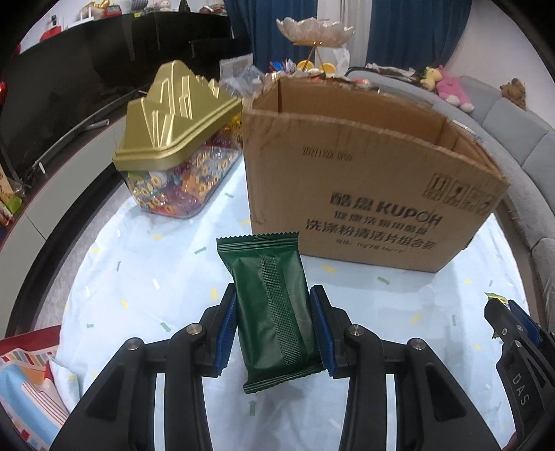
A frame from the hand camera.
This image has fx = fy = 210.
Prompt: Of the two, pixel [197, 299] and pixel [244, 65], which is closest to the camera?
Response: Pixel [197, 299]

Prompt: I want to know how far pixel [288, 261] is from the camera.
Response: 12.9 centimeters

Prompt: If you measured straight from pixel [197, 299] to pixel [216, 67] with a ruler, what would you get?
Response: 200.2 centimeters

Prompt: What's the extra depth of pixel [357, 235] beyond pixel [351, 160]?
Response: 5.7 centimeters

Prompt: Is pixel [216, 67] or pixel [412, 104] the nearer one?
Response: Pixel [412, 104]

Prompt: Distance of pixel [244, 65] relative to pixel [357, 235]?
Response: 50.1 centimeters

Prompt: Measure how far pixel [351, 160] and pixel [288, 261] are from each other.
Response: 7.7 centimeters

